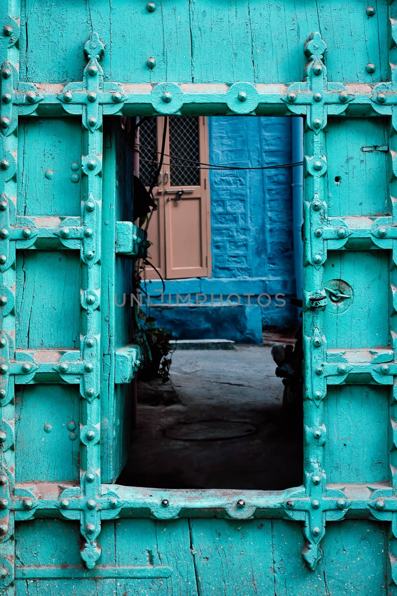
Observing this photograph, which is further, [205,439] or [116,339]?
[205,439]

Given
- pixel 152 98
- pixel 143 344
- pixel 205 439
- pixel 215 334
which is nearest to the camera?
pixel 152 98

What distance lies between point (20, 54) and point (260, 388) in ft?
12.9

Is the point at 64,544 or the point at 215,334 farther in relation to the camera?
the point at 215,334

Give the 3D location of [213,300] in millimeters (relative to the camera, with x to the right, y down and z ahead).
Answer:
(251, 46, 8484)

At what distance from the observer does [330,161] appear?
2.29m

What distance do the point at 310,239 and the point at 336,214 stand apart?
7.0 inches

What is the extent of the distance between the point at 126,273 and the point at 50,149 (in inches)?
36.1

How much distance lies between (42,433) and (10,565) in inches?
22.5

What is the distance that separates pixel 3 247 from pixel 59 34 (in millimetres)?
980

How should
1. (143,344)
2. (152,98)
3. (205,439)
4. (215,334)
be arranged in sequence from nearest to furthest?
1. (152,98)
2. (143,344)
3. (205,439)
4. (215,334)

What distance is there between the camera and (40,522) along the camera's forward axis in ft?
7.39

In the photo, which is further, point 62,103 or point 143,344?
point 143,344

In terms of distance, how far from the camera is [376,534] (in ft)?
7.40

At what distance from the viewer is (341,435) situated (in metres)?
2.28

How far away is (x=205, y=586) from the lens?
7.38 ft

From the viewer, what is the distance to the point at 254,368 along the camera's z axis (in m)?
6.36

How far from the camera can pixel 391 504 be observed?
2.20 m

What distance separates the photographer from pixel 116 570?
224 cm

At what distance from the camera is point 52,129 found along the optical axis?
2287 millimetres

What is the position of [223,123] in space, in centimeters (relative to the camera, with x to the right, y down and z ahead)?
(42, -290, 852)

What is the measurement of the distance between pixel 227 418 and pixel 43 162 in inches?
109

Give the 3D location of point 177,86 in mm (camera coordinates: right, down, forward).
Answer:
(-93, -912, 2209)
